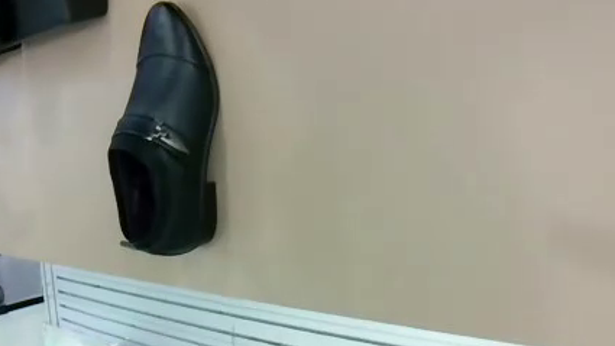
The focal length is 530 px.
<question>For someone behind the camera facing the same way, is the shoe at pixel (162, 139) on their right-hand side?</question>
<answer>no</answer>
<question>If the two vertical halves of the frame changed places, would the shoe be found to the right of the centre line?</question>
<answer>yes</answer>
